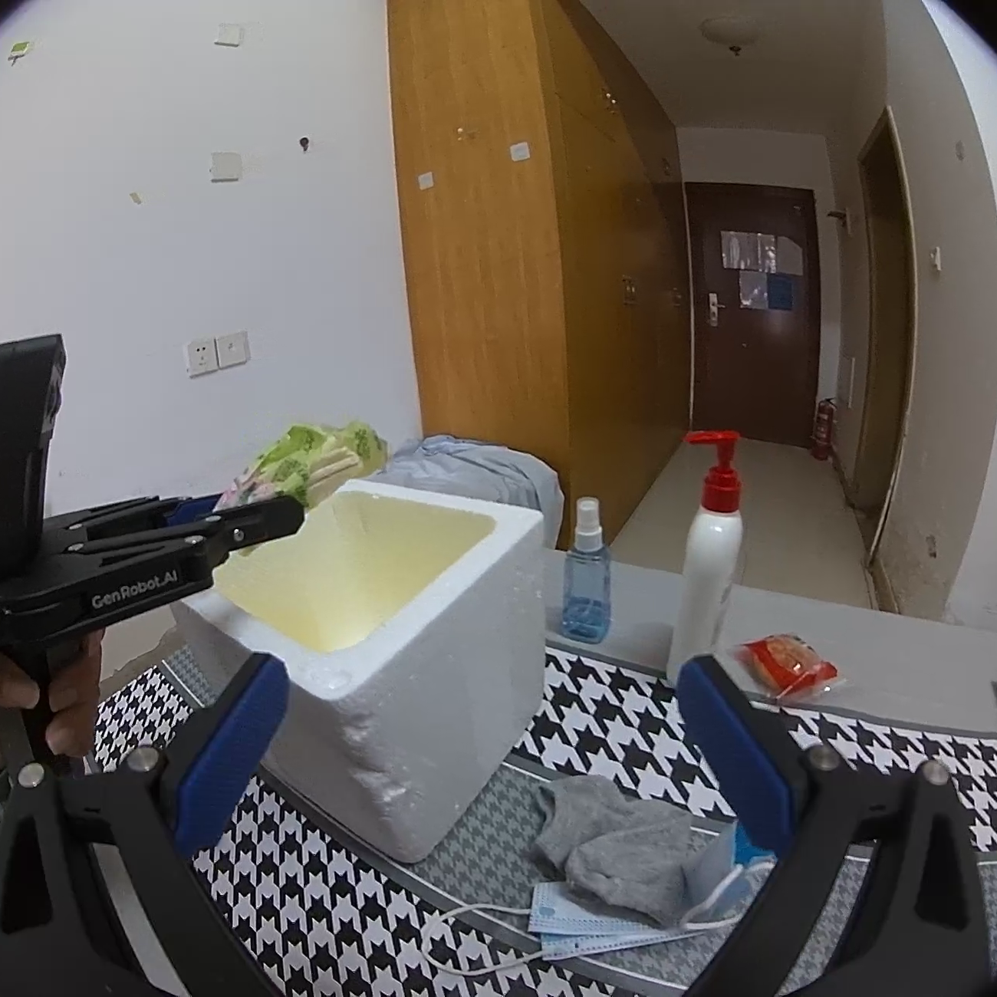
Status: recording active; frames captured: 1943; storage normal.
How wide is the blue spray bottle @ (x=587, y=576) where the fingers would close on it? (Unit: cm) Roughly is fine.
About 4 cm.
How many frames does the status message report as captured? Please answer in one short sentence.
The status message reports 1943 frames captured.
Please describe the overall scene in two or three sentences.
An open white foam box stands on a patterned covering, with two bottles, a small red packet, a piece of grey fabric and a pale blue face mask nearby. Black gripper parts with blue pads extend into the view, and a hand holds a device at the left. Behind them are a tall wooden cabinet and a corridor leading to a dark door.
I'd like the distance from the camera to the red snack packet @ (x=787, y=668). (Unit: cm) Roughly is fine.
Looks like 30 cm.
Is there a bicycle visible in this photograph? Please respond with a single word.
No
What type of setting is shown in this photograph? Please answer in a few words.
An indoor room beside a corridor
